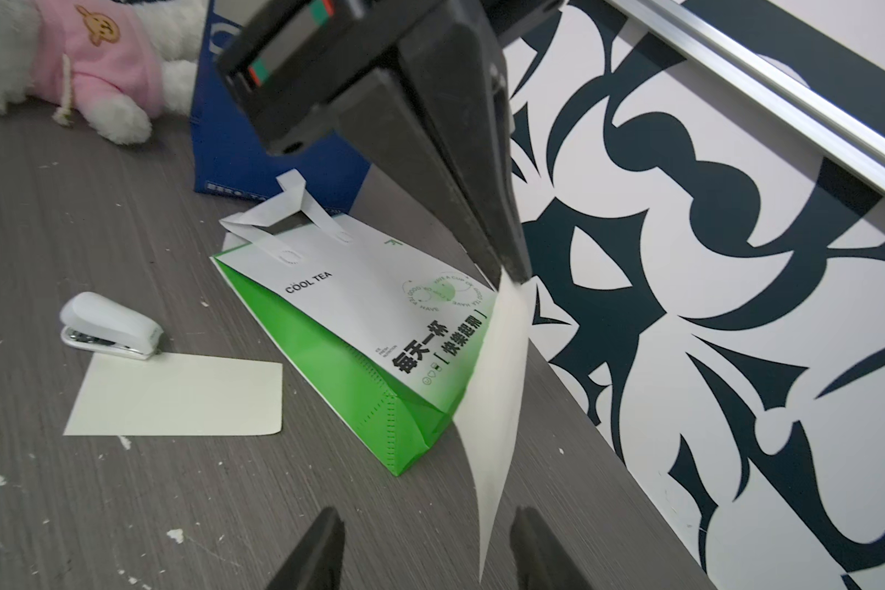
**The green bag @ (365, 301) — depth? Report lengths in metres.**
~0.363 metres.

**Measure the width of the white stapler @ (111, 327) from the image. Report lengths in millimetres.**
~40 millimetres.

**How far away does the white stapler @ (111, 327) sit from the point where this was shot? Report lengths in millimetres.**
~274 millimetres.

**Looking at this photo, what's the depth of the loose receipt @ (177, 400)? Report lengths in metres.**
~0.295 metres.

